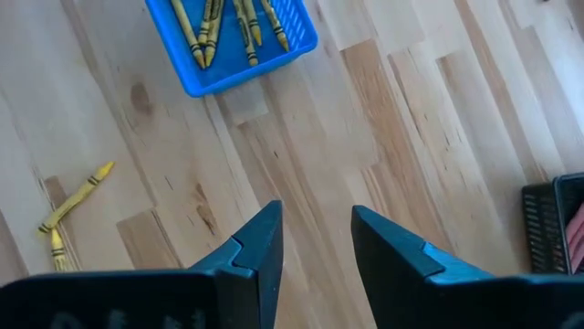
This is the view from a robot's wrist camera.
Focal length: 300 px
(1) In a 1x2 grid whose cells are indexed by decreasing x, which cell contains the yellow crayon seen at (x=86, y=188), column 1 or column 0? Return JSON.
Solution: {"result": "column 1"}
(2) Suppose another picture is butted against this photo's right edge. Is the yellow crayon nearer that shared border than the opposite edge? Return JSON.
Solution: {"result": "no"}
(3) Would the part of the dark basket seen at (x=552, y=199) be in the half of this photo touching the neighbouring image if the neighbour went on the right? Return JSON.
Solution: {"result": "yes"}
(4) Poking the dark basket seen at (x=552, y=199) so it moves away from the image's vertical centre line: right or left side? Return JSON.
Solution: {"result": "left"}
